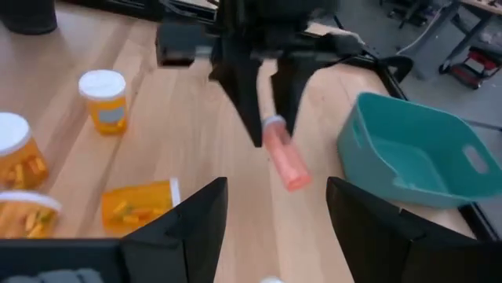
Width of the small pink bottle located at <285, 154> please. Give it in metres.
approx. 0.021 metres
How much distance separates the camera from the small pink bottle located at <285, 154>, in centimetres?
approx. 20.7 centimetres
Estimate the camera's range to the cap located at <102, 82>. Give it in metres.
approx. 0.270 metres
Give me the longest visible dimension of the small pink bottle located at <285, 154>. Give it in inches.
approx. 2.6 inches
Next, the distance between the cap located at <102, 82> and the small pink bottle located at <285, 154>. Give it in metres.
approx. 0.211 metres
